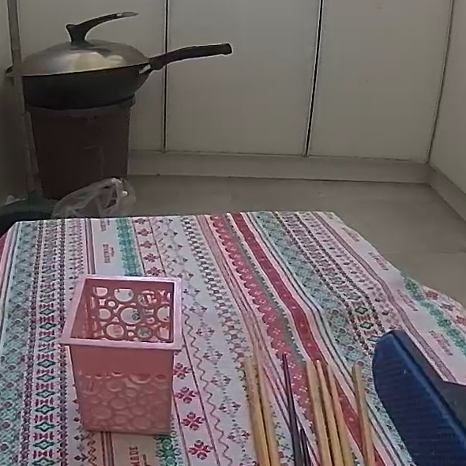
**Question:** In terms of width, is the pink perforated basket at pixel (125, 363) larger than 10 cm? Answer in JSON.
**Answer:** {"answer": false}

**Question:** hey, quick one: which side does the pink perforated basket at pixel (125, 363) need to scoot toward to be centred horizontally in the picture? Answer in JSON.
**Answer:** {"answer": "right"}

